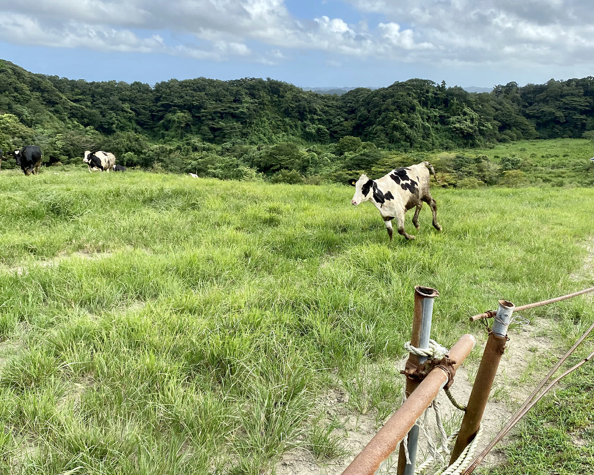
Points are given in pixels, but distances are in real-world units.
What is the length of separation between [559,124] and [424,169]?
6922 cm

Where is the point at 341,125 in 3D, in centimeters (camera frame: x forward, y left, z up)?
(6344, -810, 2033)

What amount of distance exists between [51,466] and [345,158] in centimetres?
3997

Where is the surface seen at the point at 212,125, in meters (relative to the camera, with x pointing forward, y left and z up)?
(63.14, 15.14, 20.02)

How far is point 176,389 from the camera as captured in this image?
227cm

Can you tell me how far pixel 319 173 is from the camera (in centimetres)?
3509

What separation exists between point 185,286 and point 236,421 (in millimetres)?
1977

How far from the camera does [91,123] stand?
61.3 m

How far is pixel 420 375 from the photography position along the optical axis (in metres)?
1.18

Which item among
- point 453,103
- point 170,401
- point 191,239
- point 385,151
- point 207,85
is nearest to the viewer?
point 170,401

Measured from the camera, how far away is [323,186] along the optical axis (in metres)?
13.2

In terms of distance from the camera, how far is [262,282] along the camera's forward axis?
4002 millimetres

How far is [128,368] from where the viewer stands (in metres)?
2.42

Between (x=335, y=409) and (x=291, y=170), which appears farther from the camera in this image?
(x=291, y=170)

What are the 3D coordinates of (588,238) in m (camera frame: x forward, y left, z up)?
(6.59, -5.54, -0.02)

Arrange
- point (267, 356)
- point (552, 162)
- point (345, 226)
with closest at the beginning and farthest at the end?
point (267, 356)
point (345, 226)
point (552, 162)

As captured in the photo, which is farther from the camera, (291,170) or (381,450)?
(291,170)

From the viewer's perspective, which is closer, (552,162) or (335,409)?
(335,409)

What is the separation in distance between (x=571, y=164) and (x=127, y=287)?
38.7 metres

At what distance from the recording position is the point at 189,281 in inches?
157

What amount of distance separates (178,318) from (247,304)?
64cm

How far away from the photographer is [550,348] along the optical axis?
3.12m

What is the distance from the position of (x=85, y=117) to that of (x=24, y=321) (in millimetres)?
70774
